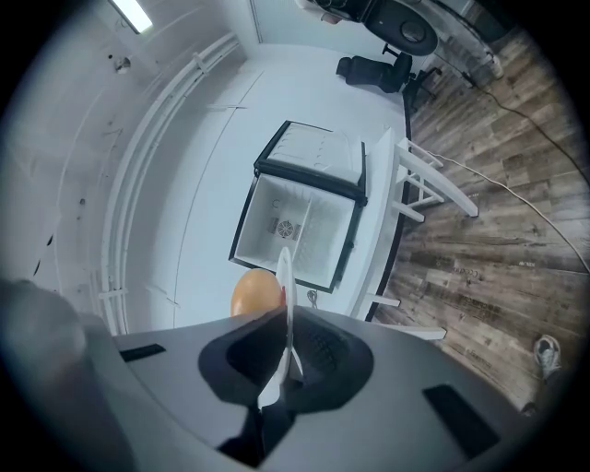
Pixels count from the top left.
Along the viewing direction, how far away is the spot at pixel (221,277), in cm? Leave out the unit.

122.1

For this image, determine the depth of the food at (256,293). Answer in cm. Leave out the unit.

14.3

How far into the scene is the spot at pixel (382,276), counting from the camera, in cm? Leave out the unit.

115.2

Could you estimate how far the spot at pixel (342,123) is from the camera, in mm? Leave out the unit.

1199

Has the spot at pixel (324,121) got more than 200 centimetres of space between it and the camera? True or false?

false

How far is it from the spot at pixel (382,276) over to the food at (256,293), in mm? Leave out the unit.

1368

